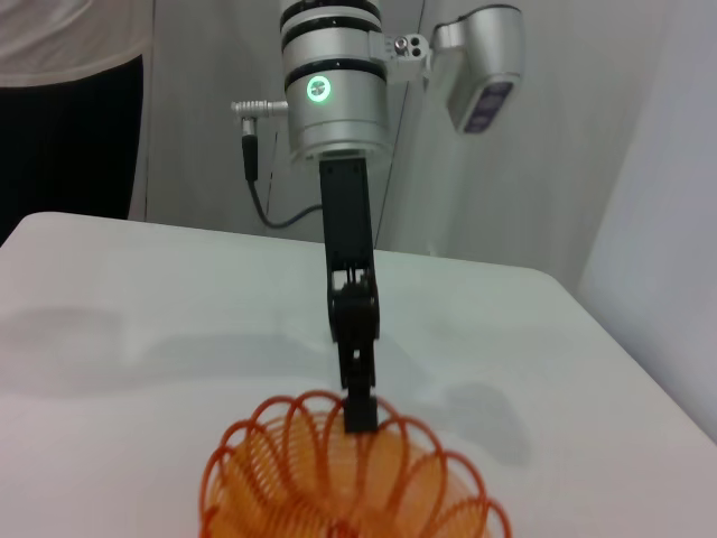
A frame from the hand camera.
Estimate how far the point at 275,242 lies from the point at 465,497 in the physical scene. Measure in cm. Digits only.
40.2

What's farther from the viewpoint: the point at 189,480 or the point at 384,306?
point at 384,306

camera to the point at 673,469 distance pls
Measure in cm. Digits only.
54.2

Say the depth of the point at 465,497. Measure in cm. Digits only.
45.4

